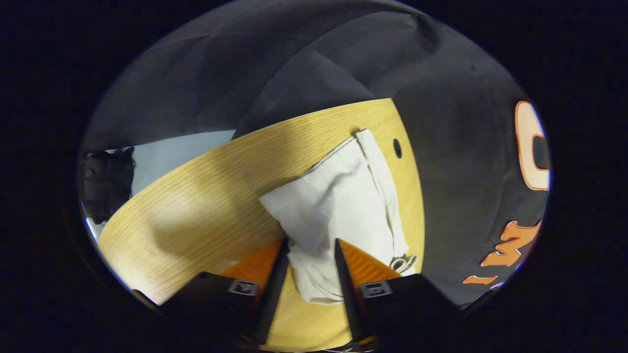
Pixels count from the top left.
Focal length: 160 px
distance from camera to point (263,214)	14 centimetres
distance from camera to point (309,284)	14 centimetres
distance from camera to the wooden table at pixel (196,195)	10 centimetres
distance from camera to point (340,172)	19 centimetres
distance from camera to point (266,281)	7 centimetres
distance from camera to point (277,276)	8 centimetres
